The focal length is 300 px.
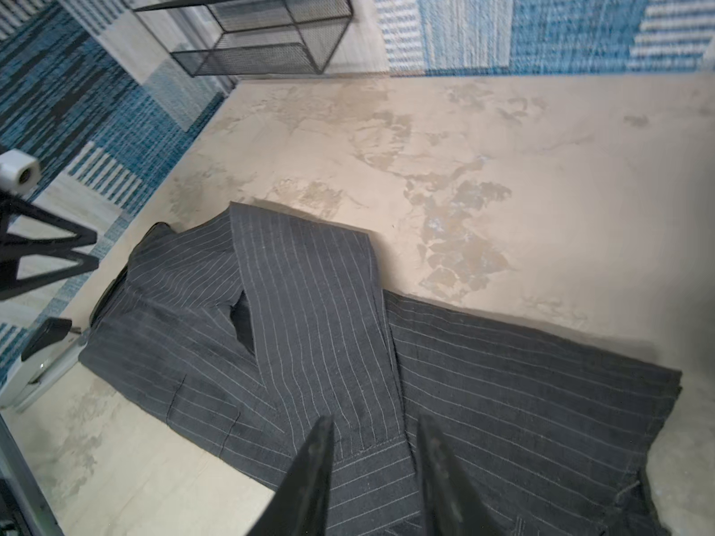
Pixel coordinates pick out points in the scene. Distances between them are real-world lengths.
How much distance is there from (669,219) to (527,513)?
268mm

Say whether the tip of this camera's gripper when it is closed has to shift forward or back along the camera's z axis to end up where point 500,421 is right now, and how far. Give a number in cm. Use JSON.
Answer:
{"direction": "forward", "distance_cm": 13.0}

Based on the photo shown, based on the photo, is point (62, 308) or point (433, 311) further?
point (62, 308)

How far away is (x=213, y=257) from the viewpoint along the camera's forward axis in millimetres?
409

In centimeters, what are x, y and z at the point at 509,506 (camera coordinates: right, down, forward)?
(10.5, 15.3, 20.2)

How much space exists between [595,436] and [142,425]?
46.6cm

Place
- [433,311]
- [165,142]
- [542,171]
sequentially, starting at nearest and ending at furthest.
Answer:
1. [433,311]
2. [542,171]
3. [165,142]

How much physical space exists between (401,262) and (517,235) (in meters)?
0.125

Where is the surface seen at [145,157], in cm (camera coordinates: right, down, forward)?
(-44.6, -21.9, 66.5)

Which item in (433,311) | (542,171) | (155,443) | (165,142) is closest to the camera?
(433,311)

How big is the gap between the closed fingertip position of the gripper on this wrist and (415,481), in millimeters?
188

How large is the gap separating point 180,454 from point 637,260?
0.497 m

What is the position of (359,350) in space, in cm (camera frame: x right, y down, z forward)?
(0.4, 7.4, 29.4)

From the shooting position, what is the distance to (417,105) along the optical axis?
0.451 metres

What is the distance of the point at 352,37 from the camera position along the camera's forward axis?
20.26 inches

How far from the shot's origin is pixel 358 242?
35.1 cm

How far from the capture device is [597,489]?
0.186 m

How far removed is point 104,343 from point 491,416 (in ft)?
1.642

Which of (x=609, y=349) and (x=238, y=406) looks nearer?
(x=609, y=349)

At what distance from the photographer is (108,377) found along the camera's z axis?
0.414 metres

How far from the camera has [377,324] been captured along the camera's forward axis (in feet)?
0.961

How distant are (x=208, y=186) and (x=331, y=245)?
1.110ft

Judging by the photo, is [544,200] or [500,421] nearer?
[500,421]

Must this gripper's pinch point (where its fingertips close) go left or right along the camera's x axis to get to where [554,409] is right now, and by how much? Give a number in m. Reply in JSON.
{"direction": "right", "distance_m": 0.137}

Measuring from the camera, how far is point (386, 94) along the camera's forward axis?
491 mm

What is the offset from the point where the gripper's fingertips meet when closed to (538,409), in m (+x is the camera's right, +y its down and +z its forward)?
(0.128, 0.047, 0.119)

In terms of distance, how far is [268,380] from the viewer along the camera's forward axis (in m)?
0.314
